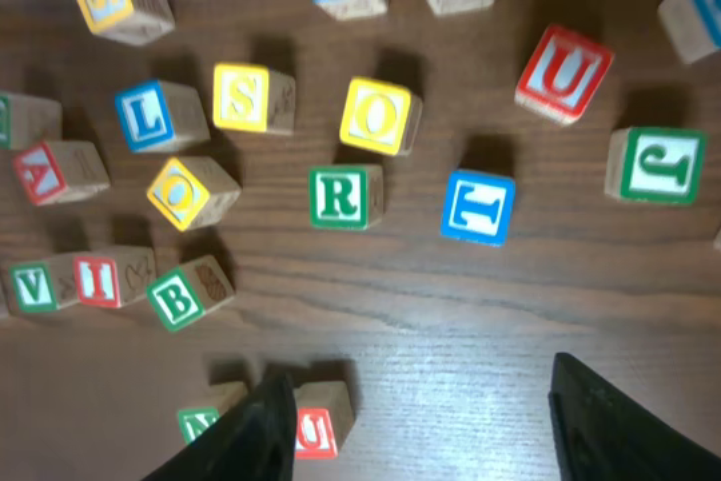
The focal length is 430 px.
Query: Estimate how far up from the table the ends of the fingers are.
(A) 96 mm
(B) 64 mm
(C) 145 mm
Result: (C)
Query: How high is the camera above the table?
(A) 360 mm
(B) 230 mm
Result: (B)
